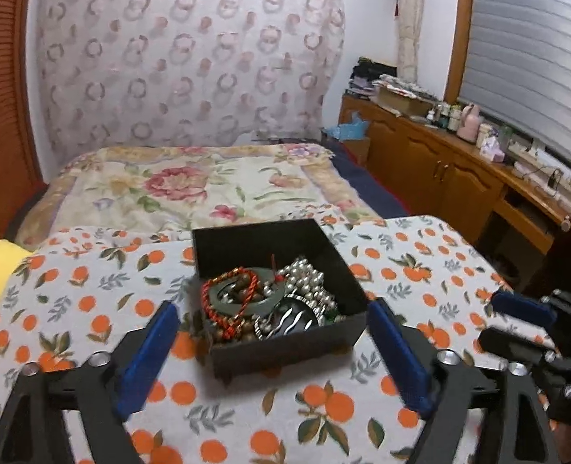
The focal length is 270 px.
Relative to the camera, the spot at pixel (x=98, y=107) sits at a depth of 1.5 m.
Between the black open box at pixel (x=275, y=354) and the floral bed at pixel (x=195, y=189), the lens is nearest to the black open box.
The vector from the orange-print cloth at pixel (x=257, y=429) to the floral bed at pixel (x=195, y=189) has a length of 0.9 m.
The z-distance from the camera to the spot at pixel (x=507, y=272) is 1.2 m.
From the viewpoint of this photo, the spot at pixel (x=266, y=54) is 1.7 m away.
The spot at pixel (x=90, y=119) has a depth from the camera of 1.5 m.
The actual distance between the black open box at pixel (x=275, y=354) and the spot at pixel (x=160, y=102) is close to 2.0 m.
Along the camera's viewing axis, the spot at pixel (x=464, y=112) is 1.3 m out.
